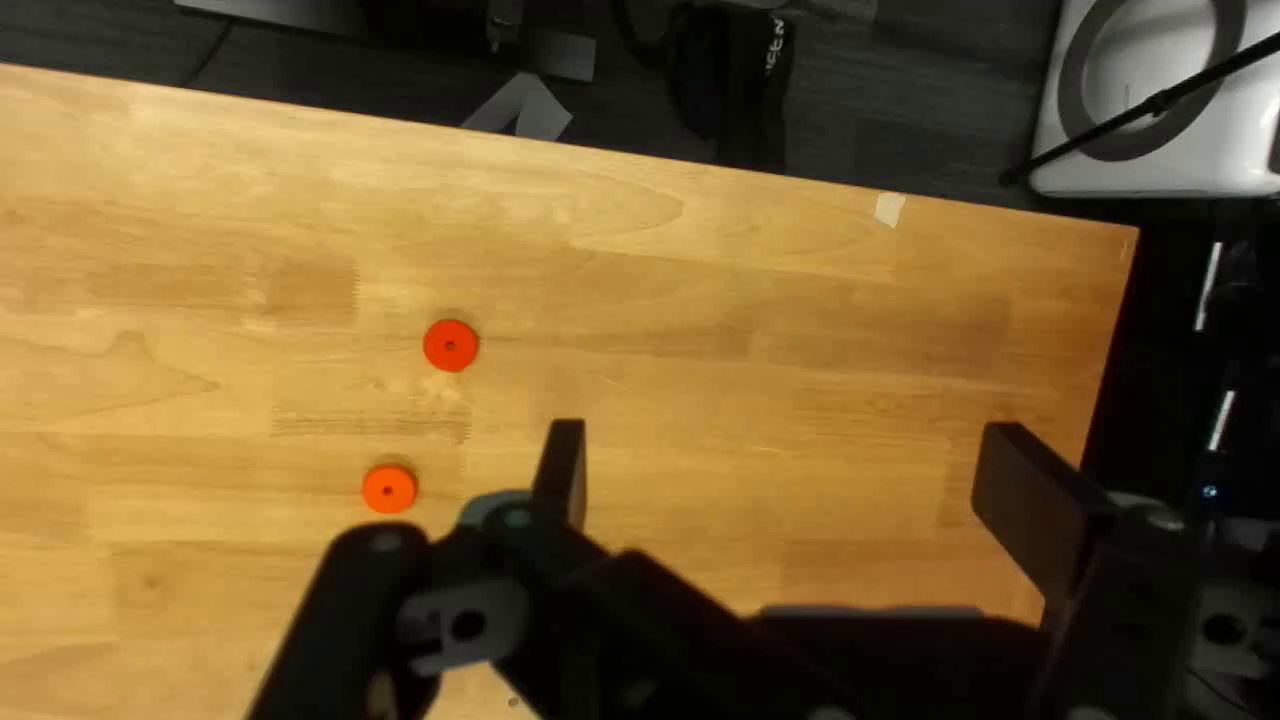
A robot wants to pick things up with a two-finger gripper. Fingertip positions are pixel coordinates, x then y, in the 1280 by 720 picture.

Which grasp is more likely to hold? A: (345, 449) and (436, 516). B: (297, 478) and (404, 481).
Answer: A

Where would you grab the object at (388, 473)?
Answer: [[350, 477], [431, 491]]

